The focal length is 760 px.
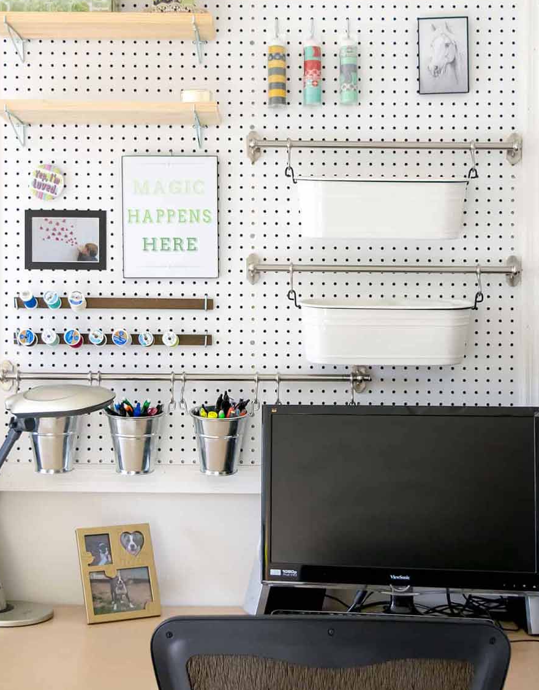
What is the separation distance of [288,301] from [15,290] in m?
0.61

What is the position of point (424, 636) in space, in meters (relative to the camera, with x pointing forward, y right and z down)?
(0.90, 0.18, 0.34)

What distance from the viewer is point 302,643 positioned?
901mm

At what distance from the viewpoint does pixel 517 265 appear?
166cm

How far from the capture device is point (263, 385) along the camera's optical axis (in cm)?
169

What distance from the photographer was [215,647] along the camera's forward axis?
92cm

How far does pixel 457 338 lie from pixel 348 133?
0.52m

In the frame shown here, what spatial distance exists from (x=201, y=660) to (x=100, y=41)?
4.36 ft

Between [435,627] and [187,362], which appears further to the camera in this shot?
[187,362]

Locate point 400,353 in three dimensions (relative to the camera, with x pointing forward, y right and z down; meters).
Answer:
(1.55, 0.27, 0.02)

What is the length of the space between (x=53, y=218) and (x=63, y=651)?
0.90m

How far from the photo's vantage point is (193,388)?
170cm

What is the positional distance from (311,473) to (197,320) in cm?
43

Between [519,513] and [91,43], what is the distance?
4.43 ft

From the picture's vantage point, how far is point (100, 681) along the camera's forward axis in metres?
1.33

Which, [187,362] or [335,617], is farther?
[187,362]

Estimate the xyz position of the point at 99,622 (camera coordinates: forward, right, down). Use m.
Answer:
(1.59, -0.36, 0.58)

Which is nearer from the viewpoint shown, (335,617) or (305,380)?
(335,617)

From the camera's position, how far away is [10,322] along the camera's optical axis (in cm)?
170

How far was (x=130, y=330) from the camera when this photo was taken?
169 centimetres

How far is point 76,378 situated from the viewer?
1677 mm
